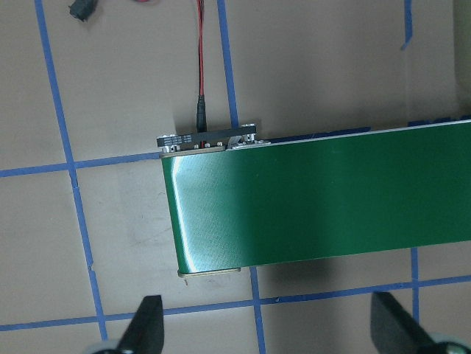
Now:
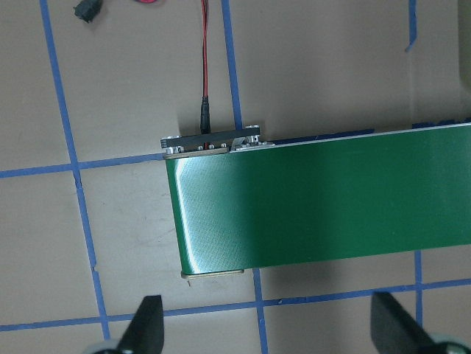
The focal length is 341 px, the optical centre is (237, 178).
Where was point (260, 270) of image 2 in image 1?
[257, 268]
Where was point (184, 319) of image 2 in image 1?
[181, 318]
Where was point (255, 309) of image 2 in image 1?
[252, 307]
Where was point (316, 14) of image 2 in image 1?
[312, 12]
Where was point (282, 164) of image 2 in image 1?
[279, 163]
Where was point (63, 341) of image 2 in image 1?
[60, 340]
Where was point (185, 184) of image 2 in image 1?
[181, 183]
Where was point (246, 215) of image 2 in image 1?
[242, 214]
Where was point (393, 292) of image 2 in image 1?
[390, 290]
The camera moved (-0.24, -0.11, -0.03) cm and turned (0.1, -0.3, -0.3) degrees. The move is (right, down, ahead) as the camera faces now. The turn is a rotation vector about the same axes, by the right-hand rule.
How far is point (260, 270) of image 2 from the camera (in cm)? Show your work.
Match in image 1: (257, 268)
Lens distortion: small
Without the rotation = (257, 268) rotated by (-0.1, 0.3, 0.3) degrees = (258, 269)
Parallax in x = 258 − 260 = -2 px, too small to triangulate
Estimated depth ≈ 50.9 cm
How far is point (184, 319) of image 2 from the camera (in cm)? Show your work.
Match in image 1: (181, 318)
Lens distortion: small
Without the rotation = (181, 318) rotated by (-0.1, 0.3, 0.3) degrees = (182, 318)
Parallax in x = 182 − 184 = -2 px, too small to triangulate
Estimated depth ≈ 52.3 cm
